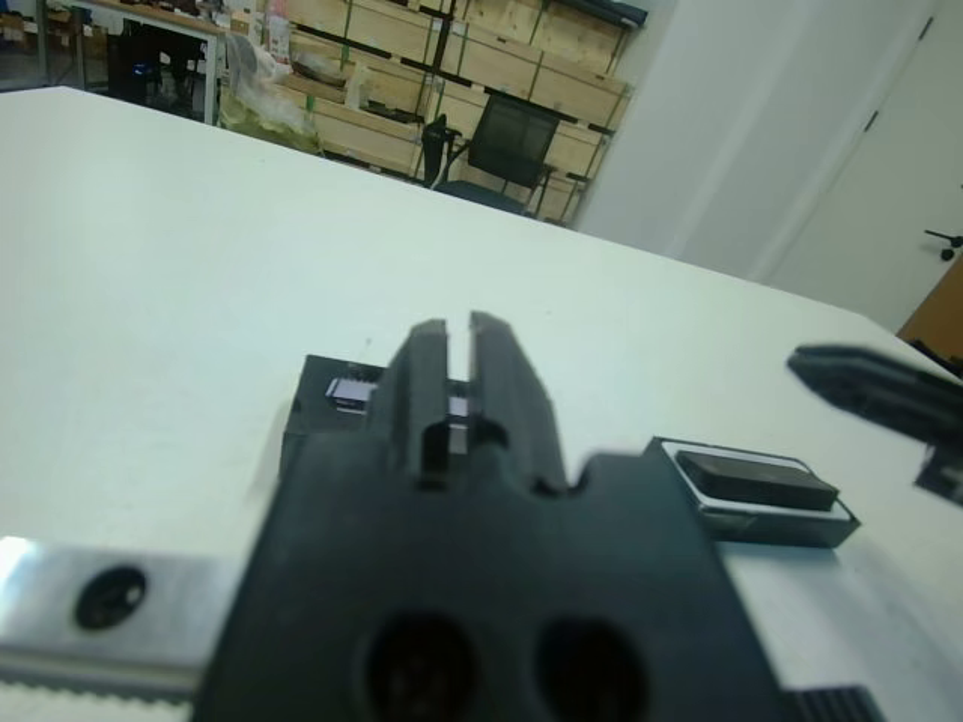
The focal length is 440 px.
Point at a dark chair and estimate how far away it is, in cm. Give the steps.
Position in the image: (512, 149)
Edge pixels: (425, 130), (545, 164)
Span in the image = sqrt((545 - 425)^2 + (164 - 130)^2) = 125 px
Physical span ≈ 69.9 cm
Depth = focal length * physical span / span in the image = 440 * 69.9 / 125 = 246.0 cm
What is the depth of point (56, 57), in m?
2.993
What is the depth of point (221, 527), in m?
0.159
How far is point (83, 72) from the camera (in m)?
2.960
